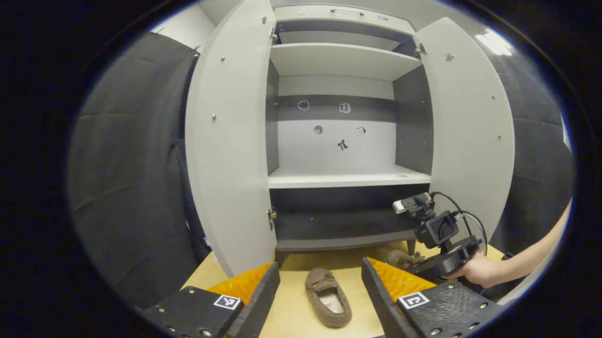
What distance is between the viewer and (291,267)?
448mm

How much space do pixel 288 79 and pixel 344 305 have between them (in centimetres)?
85.7

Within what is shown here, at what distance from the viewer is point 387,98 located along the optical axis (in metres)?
0.598

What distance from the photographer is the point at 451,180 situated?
32.2 centimetres

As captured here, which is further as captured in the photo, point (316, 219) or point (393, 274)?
point (316, 219)

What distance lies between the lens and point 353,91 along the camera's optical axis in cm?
60.2

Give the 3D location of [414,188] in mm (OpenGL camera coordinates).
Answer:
(398, -73, -499)

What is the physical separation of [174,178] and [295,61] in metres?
0.789

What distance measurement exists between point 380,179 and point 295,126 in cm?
38.9

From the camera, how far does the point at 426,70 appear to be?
351mm

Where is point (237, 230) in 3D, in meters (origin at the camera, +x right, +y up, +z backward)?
(-0.098, -0.103, -0.228)

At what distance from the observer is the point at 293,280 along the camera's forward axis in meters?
0.388

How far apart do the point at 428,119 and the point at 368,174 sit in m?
0.294

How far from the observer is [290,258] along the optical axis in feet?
1.620

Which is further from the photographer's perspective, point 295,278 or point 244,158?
point 295,278

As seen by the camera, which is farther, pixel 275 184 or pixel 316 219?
pixel 316 219

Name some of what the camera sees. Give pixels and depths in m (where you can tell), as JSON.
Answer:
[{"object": "wooden floor", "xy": [294, 325]}, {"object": "white shelf", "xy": [347, 179], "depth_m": 0.432}, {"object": "open shoe cabinet", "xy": [341, 227], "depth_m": 0.503}]

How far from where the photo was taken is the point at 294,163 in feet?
2.180
